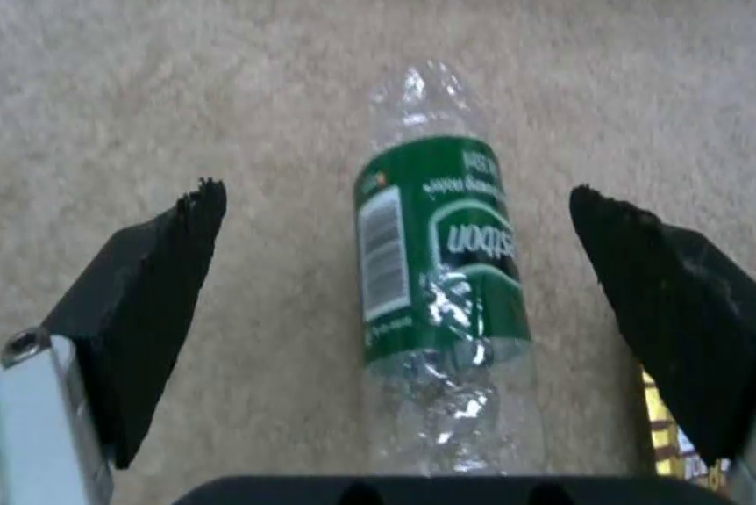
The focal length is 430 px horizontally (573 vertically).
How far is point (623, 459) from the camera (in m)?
0.17
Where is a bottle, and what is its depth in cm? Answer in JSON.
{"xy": [448, 389], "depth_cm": 13.2}
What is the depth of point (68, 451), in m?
0.06
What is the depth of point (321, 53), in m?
0.25
